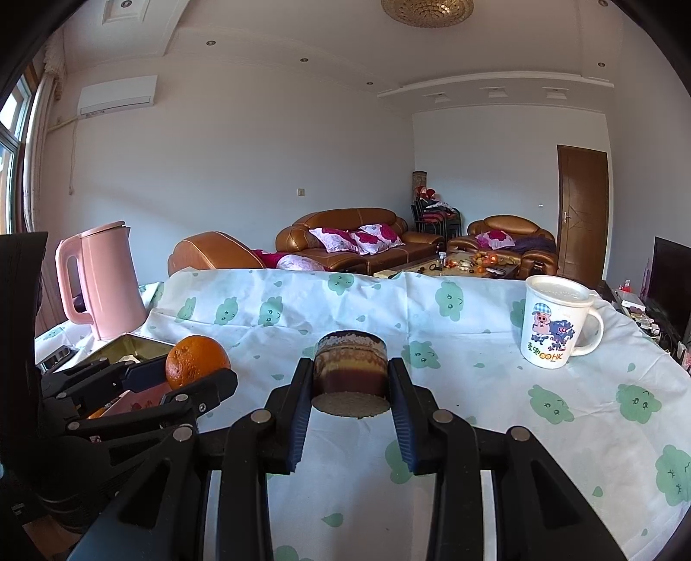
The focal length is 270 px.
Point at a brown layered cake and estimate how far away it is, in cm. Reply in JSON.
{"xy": [349, 384], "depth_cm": 9.7}
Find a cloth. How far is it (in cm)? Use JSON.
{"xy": [351, 501], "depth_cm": 14.0}
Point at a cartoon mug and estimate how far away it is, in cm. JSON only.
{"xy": [557, 304], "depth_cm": 22.5}
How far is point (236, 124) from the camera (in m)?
2.145
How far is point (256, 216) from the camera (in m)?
2.588
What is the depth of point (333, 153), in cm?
308.3
